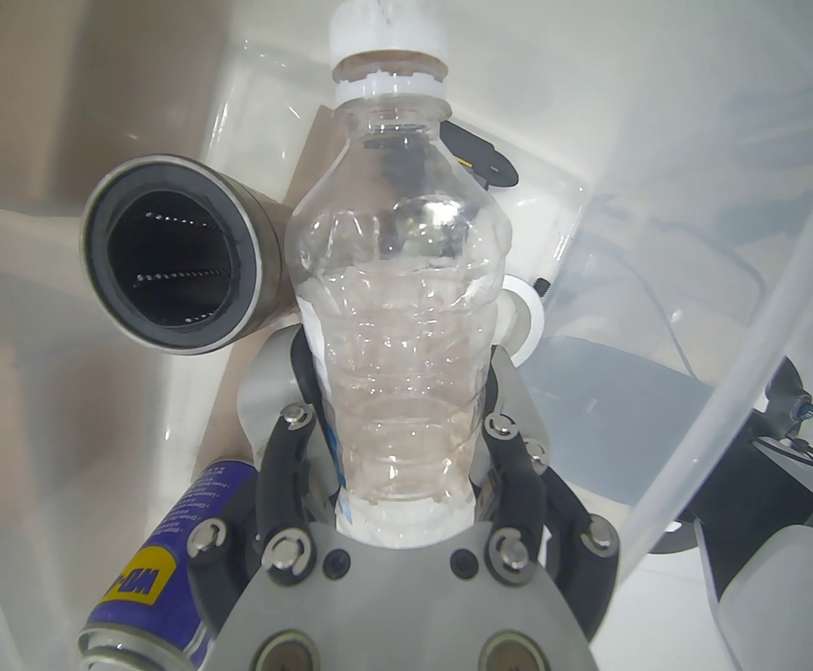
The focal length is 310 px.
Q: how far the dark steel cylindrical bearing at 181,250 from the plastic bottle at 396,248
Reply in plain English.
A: The Euclidean distance from the dark steel cylindrical bearing at 181,250 to the plastic bottle at 396,248 measures 6.7 cm.
